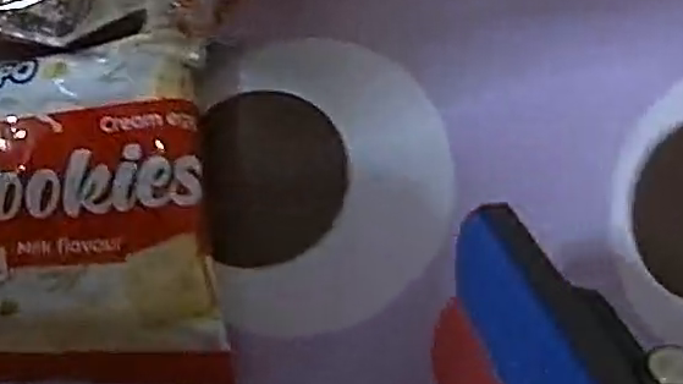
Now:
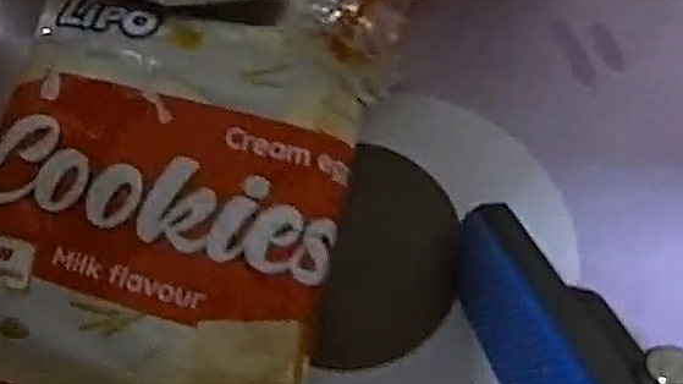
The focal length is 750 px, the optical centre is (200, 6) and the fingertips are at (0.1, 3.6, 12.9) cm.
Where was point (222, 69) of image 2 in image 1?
[86, 80]
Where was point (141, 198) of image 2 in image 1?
[60, 188]
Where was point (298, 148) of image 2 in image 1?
[151, 115]
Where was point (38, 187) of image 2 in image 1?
out of view
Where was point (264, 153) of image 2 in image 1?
[129, 127]
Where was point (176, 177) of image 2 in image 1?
[78, 165]
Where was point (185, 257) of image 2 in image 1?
[101, 217]
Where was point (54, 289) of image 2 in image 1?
[25, 271]
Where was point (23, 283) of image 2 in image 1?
[5, 275]
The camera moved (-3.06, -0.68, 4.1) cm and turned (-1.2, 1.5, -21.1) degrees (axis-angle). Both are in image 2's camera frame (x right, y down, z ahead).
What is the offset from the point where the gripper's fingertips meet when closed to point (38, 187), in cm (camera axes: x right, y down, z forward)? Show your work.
Match in image 1: out of view, so can't triangulate
Depth ~ 11.6 cm
Right of the camera = (x - centre x) * depth / focal length = (38 - 200) * 11.6 / 750 = -2.5 cm
Down from the camera = (y - centre y) * depth / focal length = (187 - 6) * 11.6 / 750 = 2.8 cm
Offset = (right, down, depth) - fingertips = (-2.5, 2.8, 11.6) - (0.1, 3.6, 12.9) = (-2.6, -0.8, -1.3) cm
Is that point where the fingertips would close? maybe
